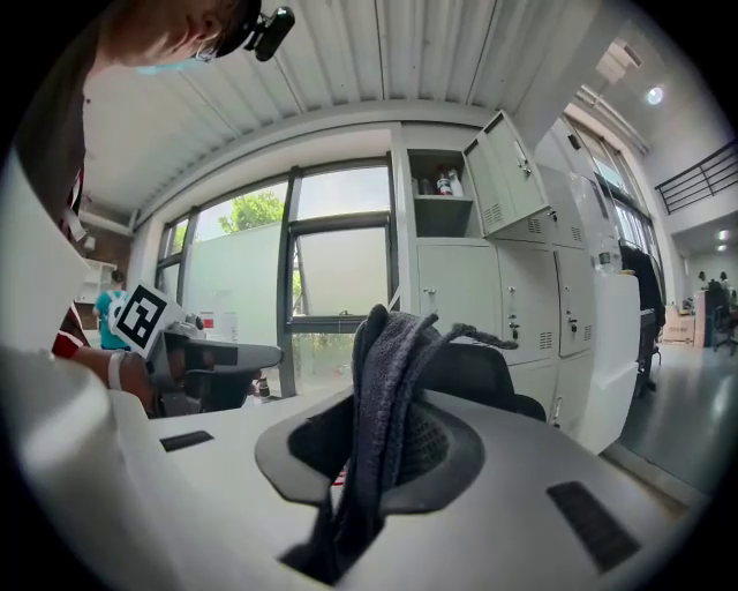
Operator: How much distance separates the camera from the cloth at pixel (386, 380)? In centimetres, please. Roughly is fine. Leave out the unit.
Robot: 8
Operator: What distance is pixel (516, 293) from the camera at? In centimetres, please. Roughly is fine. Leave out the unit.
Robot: 53
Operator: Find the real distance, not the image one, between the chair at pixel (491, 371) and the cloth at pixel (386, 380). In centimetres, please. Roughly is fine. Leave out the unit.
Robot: 42
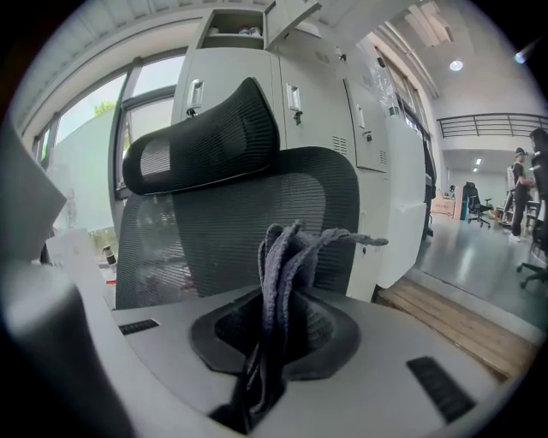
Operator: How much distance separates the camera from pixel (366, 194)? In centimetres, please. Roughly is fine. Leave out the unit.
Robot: 49
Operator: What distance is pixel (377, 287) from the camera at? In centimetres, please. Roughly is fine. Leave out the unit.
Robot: 68
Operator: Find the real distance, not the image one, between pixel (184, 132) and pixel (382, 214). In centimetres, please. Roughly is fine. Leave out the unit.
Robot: 81
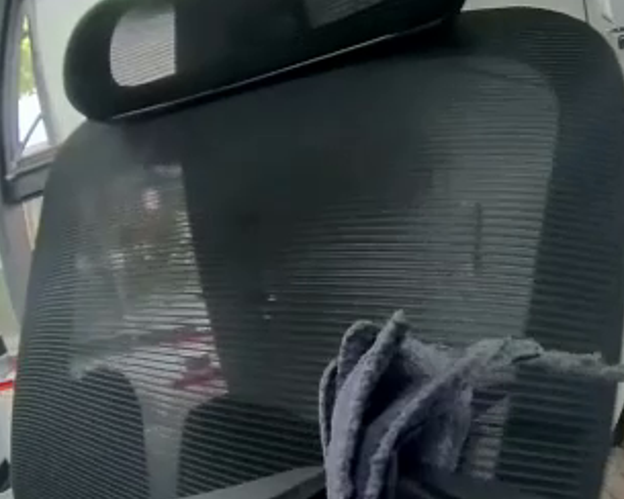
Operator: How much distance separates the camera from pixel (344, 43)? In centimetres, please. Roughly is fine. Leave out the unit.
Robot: 21
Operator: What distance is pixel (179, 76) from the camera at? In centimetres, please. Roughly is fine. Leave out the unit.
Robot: 25
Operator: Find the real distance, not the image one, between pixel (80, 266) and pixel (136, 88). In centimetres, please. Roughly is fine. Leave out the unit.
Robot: 16
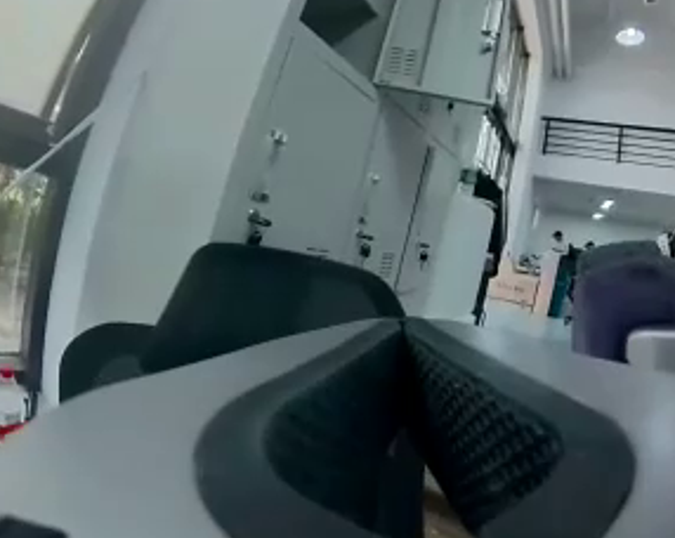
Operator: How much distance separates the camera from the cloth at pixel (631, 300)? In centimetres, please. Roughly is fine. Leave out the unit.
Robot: 16
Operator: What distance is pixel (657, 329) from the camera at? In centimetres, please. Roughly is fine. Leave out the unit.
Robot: 15
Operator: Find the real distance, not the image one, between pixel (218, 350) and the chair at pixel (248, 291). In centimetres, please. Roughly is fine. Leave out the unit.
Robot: 8
